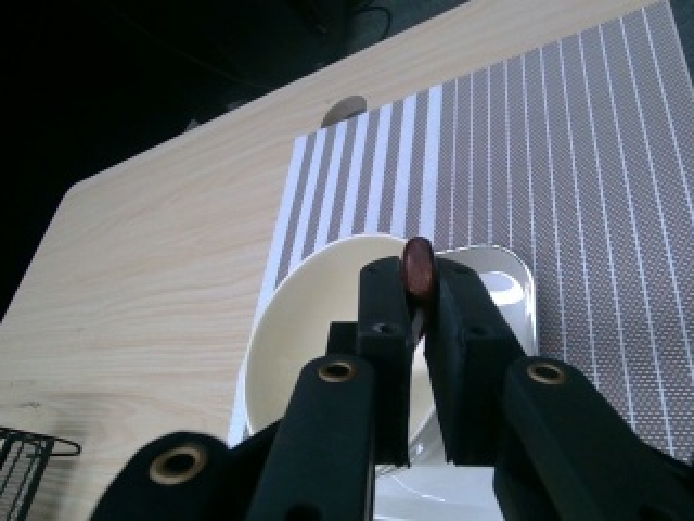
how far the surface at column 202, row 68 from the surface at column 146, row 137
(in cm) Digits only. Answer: 33.2
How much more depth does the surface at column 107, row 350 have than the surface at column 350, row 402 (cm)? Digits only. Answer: 41.2
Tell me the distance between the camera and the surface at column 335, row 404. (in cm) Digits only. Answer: 6.3
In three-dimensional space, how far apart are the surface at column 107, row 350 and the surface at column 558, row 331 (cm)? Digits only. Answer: 42.4
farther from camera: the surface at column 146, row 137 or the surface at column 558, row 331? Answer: surface at column 146, row 137
